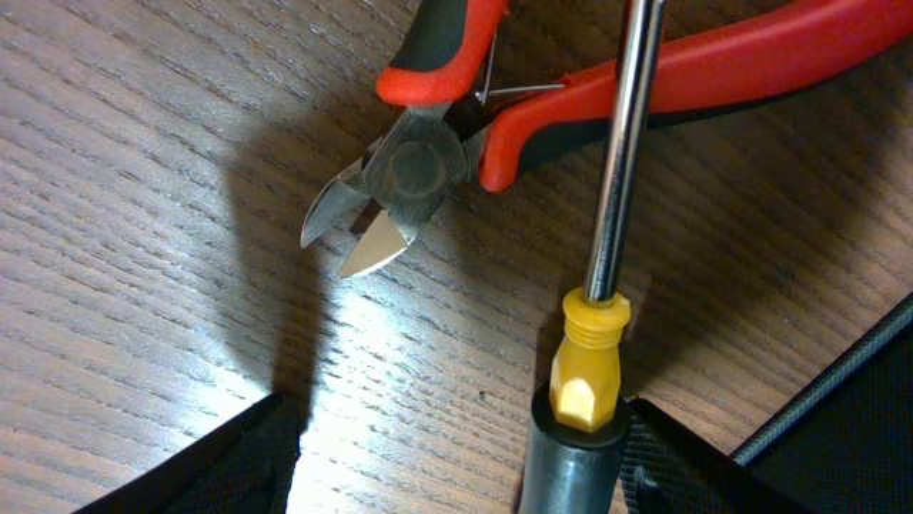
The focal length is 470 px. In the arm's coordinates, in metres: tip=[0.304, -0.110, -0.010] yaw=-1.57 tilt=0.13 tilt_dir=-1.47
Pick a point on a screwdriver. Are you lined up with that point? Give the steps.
Screwdriver: at (581, 420)
Spot straight below the gripper: (453, 406)
Offset right in the image ≈ 0.021 m
Offset up in the image ≈ 0.010 m, ignoring height (the point only appears below the landing spot because of the viewpoint)
Image right, in the arm's axes = (cos(yaw), sin(yaw)) = (cos(-1.57), sin(-1.57)) = (0.001, -1.000)
Image up, in the arm's axes = (-sin(yaw), cos(yaw)) = (1.000, 0.001)
Move = offset right × image right + offset up × image up = 0.021 × (0.001, -1.000) + 0.010 × (1.000, 0.001) = (0.010, -0.021) m
Target = tip + move = (0.304, -0.110) + (0.010, -0.021) = (0.314, -0.131) m
Distance to move = √(0.010² + (-0.021)²) = 0.023 m
Lined up (within 0.02 m)? 0.023 ≥ 0.02, so no
